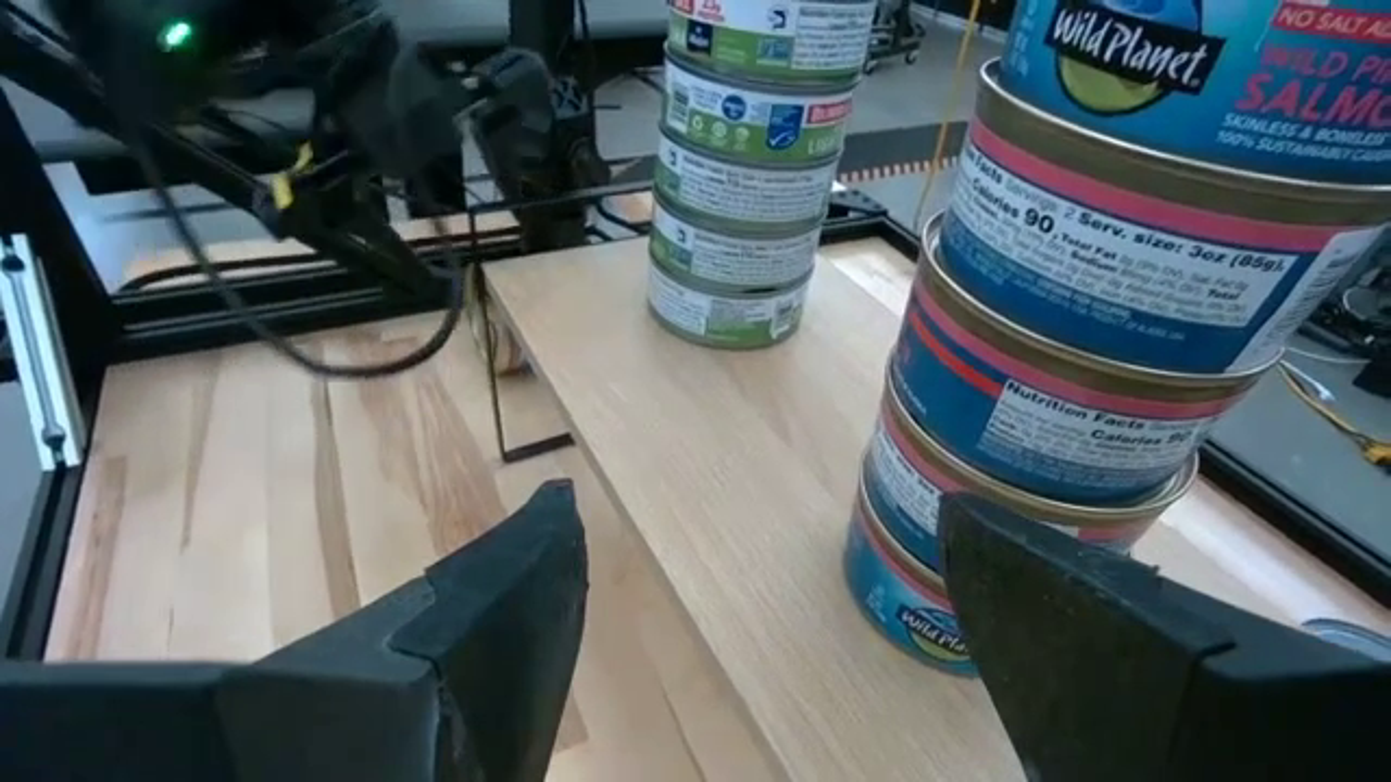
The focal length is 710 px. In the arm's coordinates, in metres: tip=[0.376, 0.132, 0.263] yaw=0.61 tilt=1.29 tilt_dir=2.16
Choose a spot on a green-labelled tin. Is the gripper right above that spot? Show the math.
Green-labelled tin: at (766, 127)
Where the gripper would land: below the image
Gap right in the image ≈ 0.014 m
Gap up in the image ≈ 0.214 m
Image right, in the arm's axes = (cos(yaw), sin(yaw)) = (cos(0.61), sin(0.61)) = (0.820, 0.573)
Image up, in the arm's axes = (-sin(yaw), cos(yaw)) = (-0.573, 0.820)
Move = gap right · image right + gap up · image up = 0.014 · (0.820, 0.573) + 0.214 · (-0.573, 0.820) = (-0.111, 0.184) m
Target = tip + move = (0.376, 0.132) + (-0.111, 0.184) = (0.265, 0.316) m
Distance to move = √((-0.111)² + 0.184²) = 0.215 m
Lined up (within 0.02 m)? 0.215 ≥ 0.02, so no
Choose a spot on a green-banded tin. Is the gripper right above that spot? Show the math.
Green-banded tin: at (735, 322)
Where the gripper would land: below the image
Gap right in the image ≈ 0.009 m
Gap up in the image ≈ 0.218 m
Image right, in the arm's axes = (cos(yaw), sin(yaw)) = (cos(0.61), sin(0.61)) = (0.820, 0.573)
Image up, in the arm's axes = (-sin(yaw), cos(yaw)) = (-0.573, 0.820)
Move = gap right · image right + gap up · image up = 0.009 · (0.820, 0.573) + 0.218 · (-0.573, 0.820) = (-0.118, 0.184) m
Target = tip + move = (0.376, 0.132) + (-0.118, 0.184) = (0.258, 0.316) m
Distance to move = √((-0.118)² + 0.184²) = 0.219 m
Lined up (within 0.02 m)? 0.219 ≥ 0.02, so no
